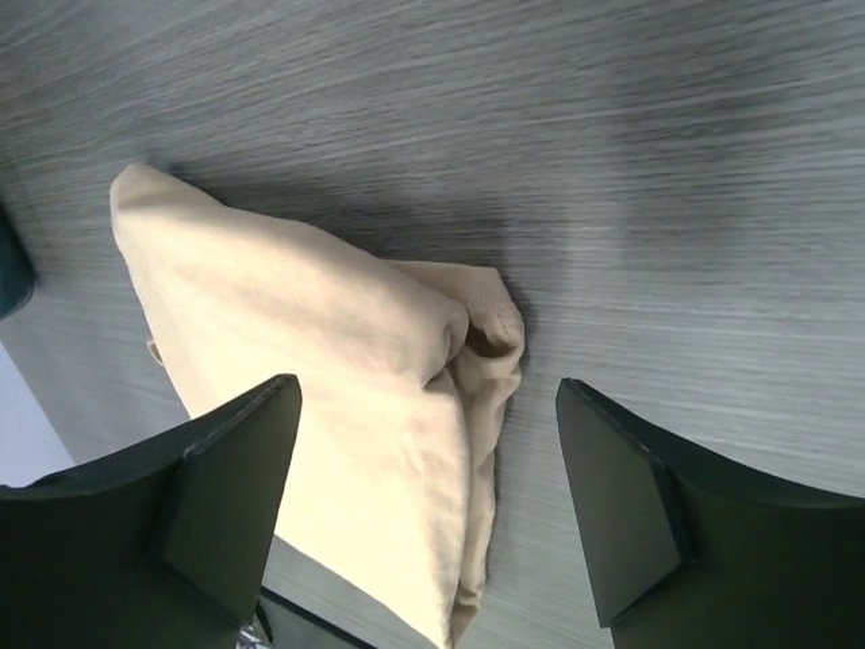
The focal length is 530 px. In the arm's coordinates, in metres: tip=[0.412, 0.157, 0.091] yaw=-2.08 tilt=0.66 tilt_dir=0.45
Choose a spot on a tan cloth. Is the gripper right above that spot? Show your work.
Tan cloth: pixel (403, 350)
Going straight down, the gripper lands at: (530, 292)
Offset right in the picture ≈ -0.022 m
Offset up in the picture ≈ -0.006 m
Picture right, in the arm's axes = (cos(yaw), sin(yaw)) = (cos(-2.08), sin(-2.08)) = (-0.487, -0.873)
Picture up, in the arm's axes = (-sin(yaw), cos(yaw)) = (0.873, -0.487)
Move = offset right × picture right + offset up × picture up = -0.022 × (-0.487, -0.873) + (-0.006) × (0.873, -0.487) = (0.005, 0.022) m
New position = tip + move = (0.412, 0.157) + (0.005, 0.022) = (0.417, 0.179) m
Length of the move = √(0.005² + 0.022²) = 0.023 m
Lined up (within 0.02 m)? 0.023 ≥ 0.02, so no
